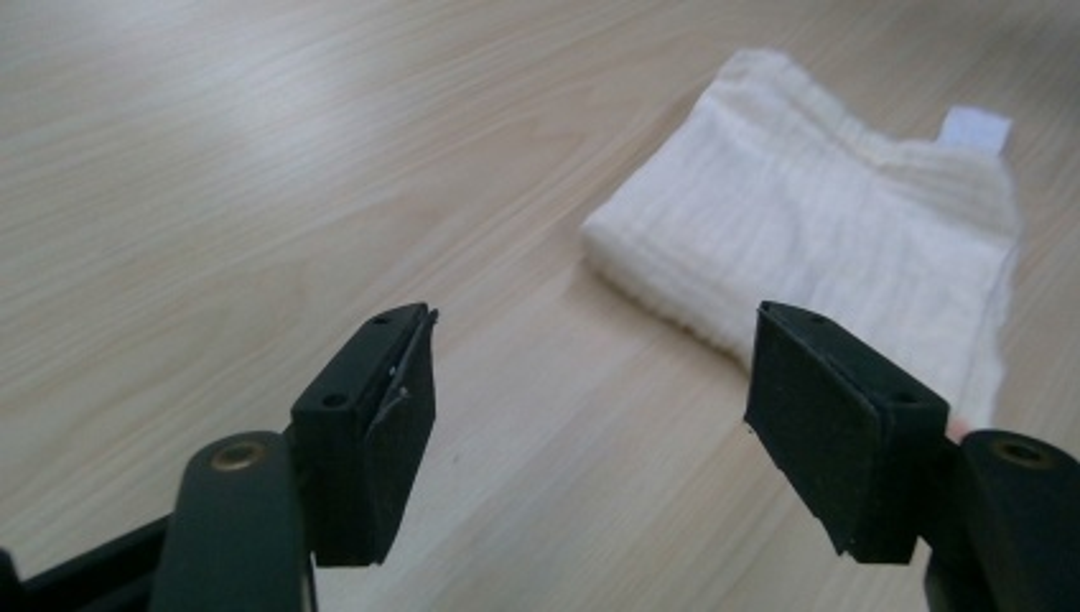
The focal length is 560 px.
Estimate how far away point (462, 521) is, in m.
0.160
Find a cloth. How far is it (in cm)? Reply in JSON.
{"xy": [841, 223], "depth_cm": 23.8}
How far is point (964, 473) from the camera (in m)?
0.063
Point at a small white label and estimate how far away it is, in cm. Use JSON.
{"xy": [974, 128], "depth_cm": 28.8}
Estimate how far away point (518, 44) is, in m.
0.289
